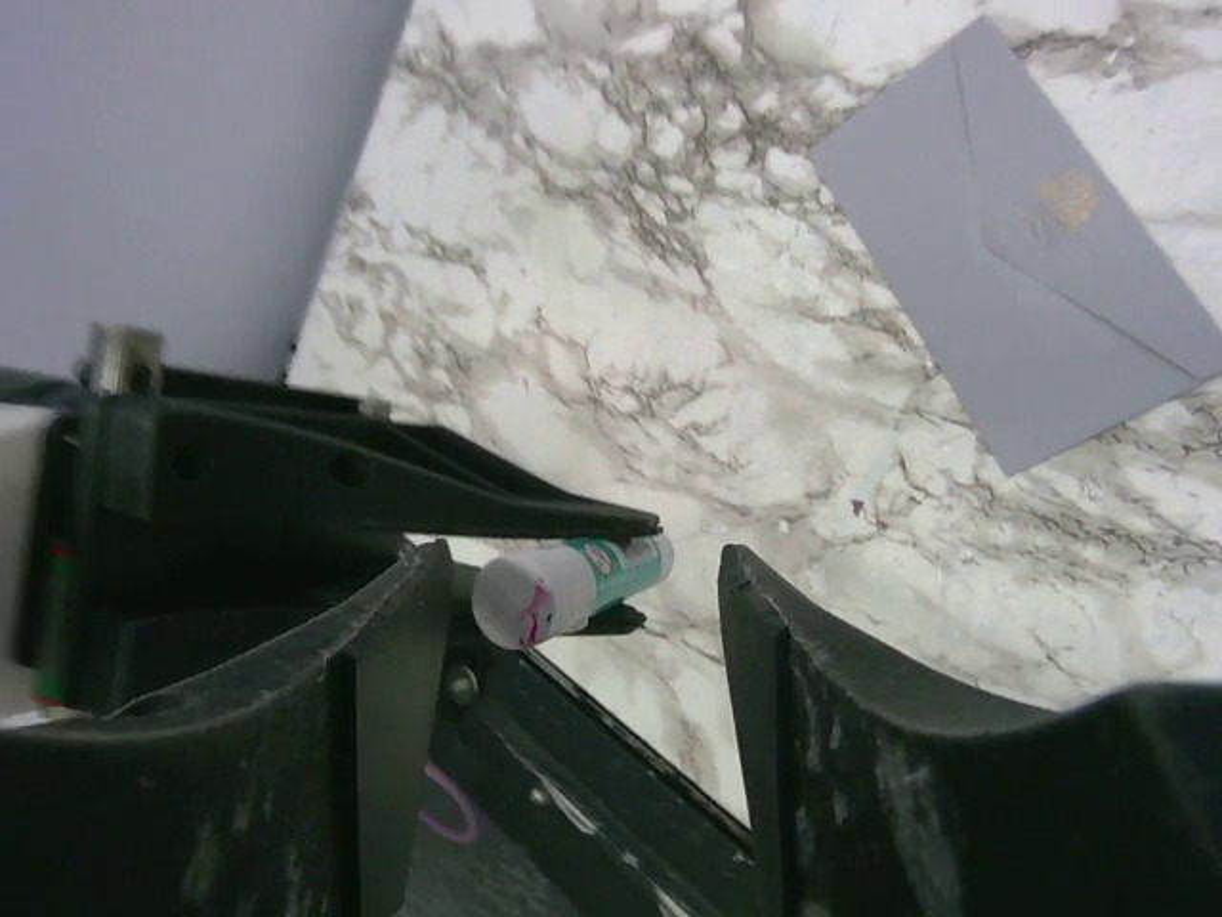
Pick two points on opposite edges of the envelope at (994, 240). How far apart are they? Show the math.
Actual span: about 22.1 cm
Endpoints: (884, 91), (1126, 420)
Apparent span = sqrt((1126 - 884)^2 + (420 - 91)^2) = 408 px
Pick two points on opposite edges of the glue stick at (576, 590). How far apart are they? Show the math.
Actual span: about 1.9 cm
Endpoints: (561, 544), (587, 624)
Apparent span = sqrt((587 - 561)^2 + (624 - 544)^2) = 84 px
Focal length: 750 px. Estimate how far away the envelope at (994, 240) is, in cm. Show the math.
Distance = focal length * actual span / apparent span = 750 * 22.1 / 408 = 40.6 cm
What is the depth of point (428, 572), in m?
0.129
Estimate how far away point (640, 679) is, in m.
0.506
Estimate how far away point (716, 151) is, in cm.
47.7
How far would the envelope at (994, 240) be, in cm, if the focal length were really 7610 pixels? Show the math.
Distance = focal length * actual span / apparent span = 7610 * 22.1 / 408 = 412.2 cm
